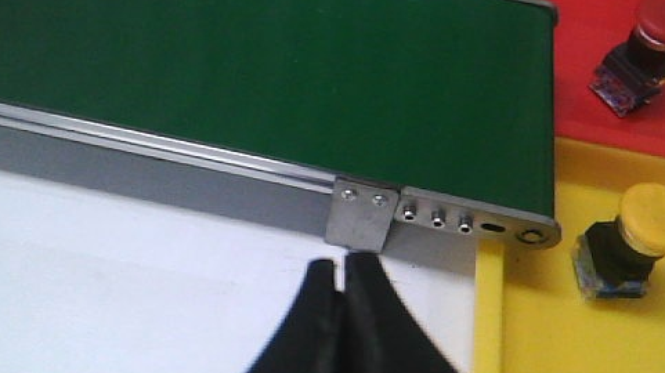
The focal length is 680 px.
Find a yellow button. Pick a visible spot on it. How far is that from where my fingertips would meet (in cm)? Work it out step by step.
Where the fingertips would meet: at (354, 310), depth ≈ 11.7 cm
Yellow button: at (660, 223), depth ≈ 32.9 cm
Forward = object depth − fingertip depth = 32.9 − 11.7 = 21.2 cm
Right of the fingertips ≈ 15.2 cm
Down from the fingertips ≈ 1.6 cm
Straight-line distance = √(forward² + right² + down²) = √(21.2² + 15.2² + 1.6²) = 26.1 cm
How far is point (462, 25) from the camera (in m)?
0.402
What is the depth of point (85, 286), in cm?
36.0
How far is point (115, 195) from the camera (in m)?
0.393
